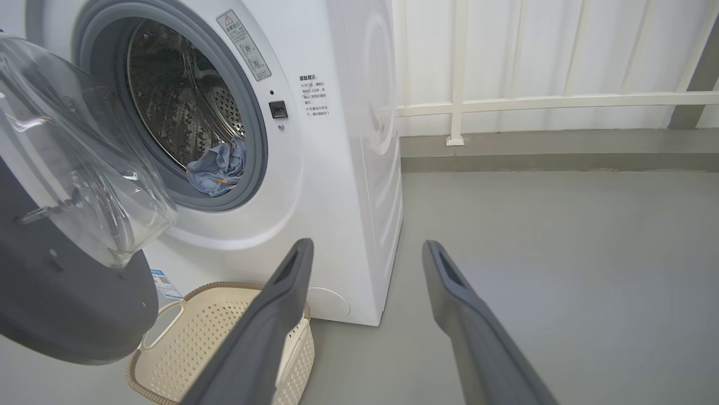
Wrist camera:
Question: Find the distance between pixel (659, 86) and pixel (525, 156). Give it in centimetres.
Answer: 47.0 centimeters

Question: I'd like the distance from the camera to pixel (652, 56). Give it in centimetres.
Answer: 80.3 centimeters

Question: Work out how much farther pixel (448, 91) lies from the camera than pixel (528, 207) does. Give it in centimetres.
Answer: 14.3 centimeters

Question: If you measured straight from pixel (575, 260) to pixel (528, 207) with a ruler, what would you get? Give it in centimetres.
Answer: 23.4 centimeters

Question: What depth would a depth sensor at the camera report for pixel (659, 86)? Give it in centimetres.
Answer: 84.2 centimeters

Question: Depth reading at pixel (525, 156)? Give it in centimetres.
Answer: 95.3 centimeters

